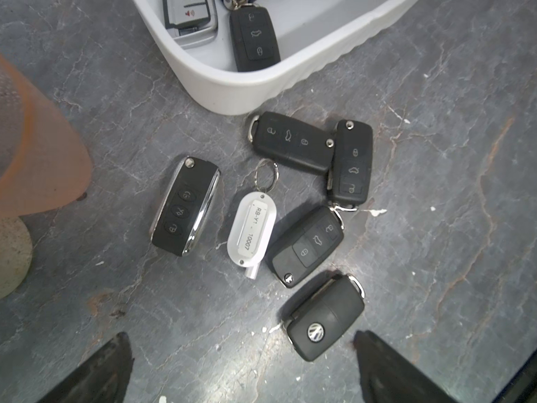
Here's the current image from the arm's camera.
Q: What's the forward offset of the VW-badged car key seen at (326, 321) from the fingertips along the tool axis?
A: Looks like 5.6 centimeters.
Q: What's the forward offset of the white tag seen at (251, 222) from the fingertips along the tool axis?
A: Looks like 9.0 centimeters.
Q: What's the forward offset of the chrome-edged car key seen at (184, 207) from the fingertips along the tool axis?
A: Looks like 8.2 centimeters.
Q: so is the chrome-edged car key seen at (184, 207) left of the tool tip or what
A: Yes
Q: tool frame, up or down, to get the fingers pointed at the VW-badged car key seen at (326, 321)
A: Move the gripper down.
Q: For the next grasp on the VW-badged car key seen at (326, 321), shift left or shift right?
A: Hmm, right.
